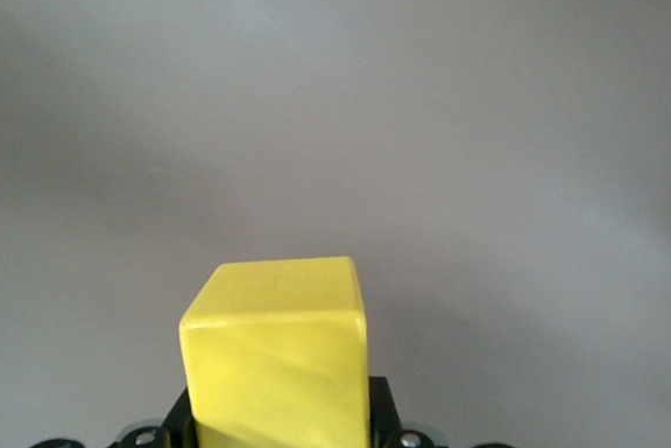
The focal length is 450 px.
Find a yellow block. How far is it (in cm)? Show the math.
Pixel: (275, 330)
Endpoints: (185, 371), (365, 360)
Span in pixels = sqrt((365 - 185)**2 + (371 - 360)**2) = 180 px
Actual span ~ 4.8 cm
Depth = focal length * actual span / span in pixels = 450 * 4.8 / 180 = 12.0 cm
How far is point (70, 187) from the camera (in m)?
0.33
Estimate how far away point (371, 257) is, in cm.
31.9
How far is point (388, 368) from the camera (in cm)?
33.7
